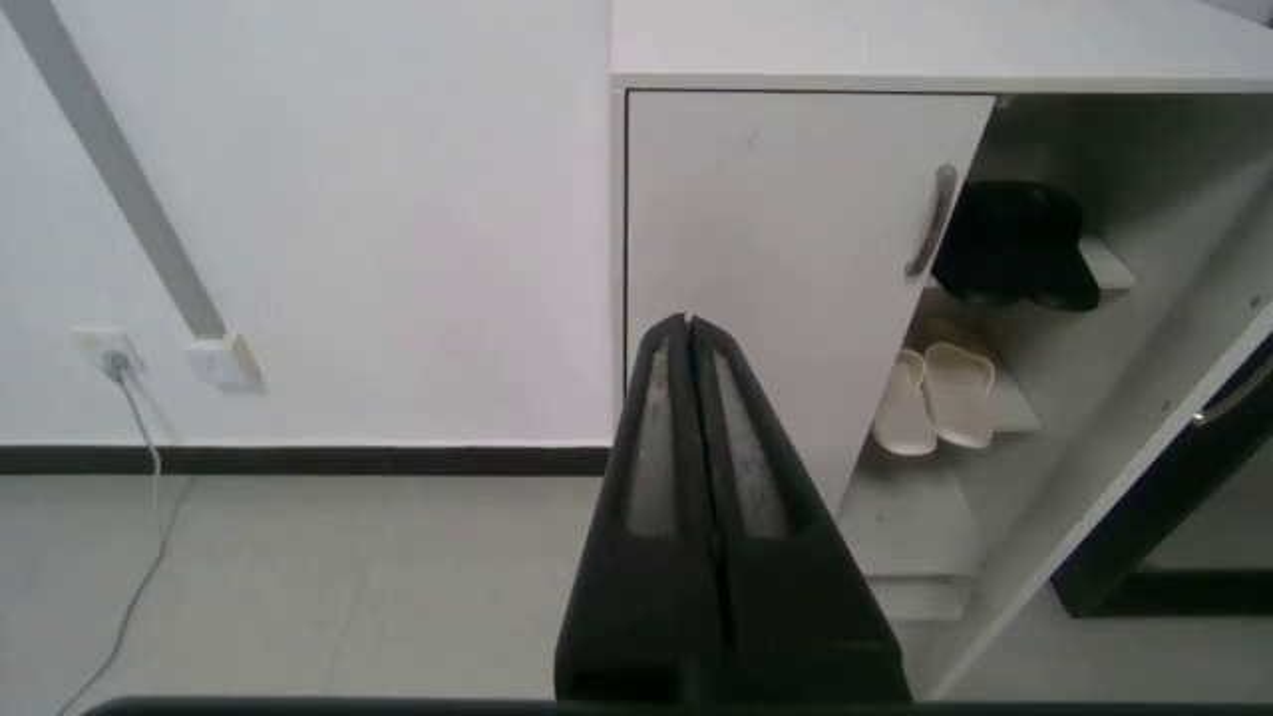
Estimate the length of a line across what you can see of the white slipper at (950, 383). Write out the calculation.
True size ≈ 8.9 cm
Edge pixels: (924, 382), (989, 386)
Size in pixels = sqrt((989 - 924)^2 + (386 - 382)^2) = 65 px
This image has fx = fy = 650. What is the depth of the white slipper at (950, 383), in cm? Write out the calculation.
Distance from the camera = focal length * true size / size in pixels = 650 * 8.9 / 65 = 89.0 cm
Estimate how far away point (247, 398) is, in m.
1.145
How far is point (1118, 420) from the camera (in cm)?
73.2
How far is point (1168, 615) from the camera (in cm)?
111.7
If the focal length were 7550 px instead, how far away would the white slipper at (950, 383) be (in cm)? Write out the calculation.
Distance from the camera = focal length * true size / size in pixels = 7550 * 8.9 / 65 = 1033.8 cm
